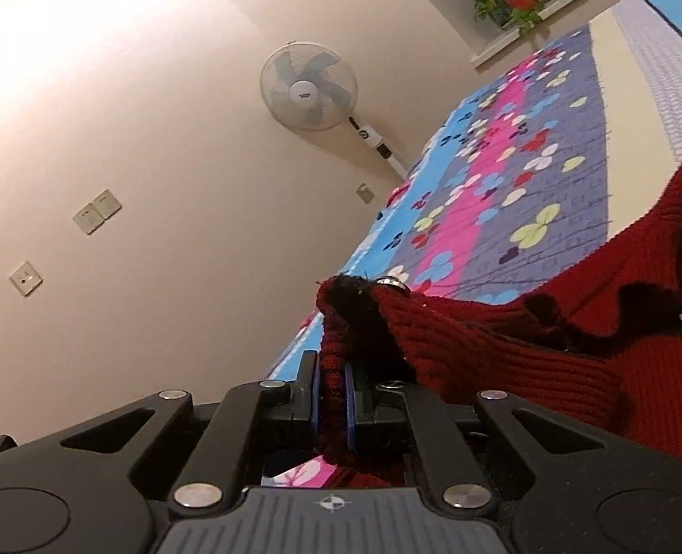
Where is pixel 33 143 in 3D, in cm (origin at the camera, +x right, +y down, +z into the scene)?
(-115.1, -48.6, 138.1)

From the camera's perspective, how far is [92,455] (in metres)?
0.062

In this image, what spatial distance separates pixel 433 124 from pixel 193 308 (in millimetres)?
1399

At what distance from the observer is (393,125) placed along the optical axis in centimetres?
219.9

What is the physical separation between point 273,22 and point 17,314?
1.843m

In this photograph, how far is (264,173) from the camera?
1977 millimetres

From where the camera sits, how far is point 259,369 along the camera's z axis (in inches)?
67.24

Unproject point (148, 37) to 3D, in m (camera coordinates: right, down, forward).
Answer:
(-0.901, -1.109, 1.789)

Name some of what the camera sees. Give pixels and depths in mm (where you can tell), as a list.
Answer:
- bedspread (522, 140): 814 mm
- sweater (522, 335)
- standing fan (309, 88): 1919 mm

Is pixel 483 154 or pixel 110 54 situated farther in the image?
pixel 110 54

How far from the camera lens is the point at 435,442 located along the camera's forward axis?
0.074 meters

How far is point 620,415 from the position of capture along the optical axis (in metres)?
0.230

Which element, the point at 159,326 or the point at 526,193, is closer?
the point at 526,193

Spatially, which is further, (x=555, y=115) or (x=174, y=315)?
(x=174, y=315)

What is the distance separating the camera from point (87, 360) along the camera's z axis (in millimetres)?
1333

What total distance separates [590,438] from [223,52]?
2.334m

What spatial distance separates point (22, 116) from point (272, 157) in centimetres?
112.7

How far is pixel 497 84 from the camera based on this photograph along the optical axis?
1.317 metres
